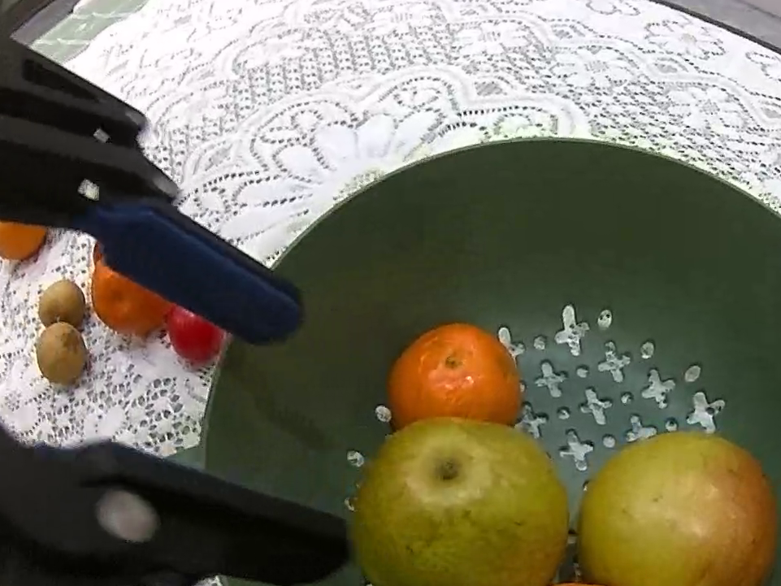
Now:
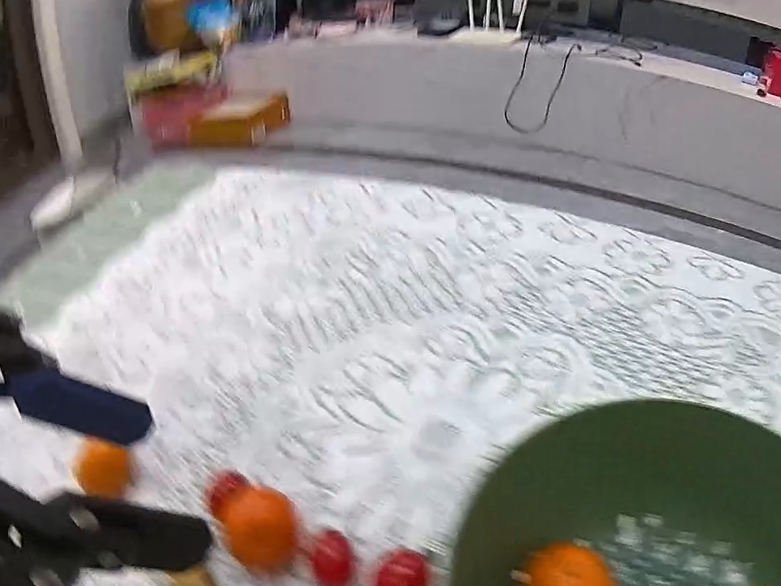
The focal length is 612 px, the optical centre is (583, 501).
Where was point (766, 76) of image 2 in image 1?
out of view
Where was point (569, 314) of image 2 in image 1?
[579, 78]
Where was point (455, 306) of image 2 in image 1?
[443, 58]
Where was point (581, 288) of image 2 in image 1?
[603, 57]
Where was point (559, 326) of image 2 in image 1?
[561, 88]
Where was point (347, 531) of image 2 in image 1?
hidden
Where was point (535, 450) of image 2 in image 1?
[427, 187]
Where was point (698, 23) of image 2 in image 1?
out of view
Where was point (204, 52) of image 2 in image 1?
out of view
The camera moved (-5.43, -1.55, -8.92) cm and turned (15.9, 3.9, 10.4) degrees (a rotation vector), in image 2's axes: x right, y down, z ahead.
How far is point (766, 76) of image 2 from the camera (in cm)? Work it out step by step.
Match in image 1: out of view, so can't triangulate
Depth ≈ 134.6 cm
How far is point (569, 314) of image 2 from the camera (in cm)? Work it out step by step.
Match in image 1: (579, 78)
Lens distortion: too large to triangulate
Depth ≈ 45.9 cm
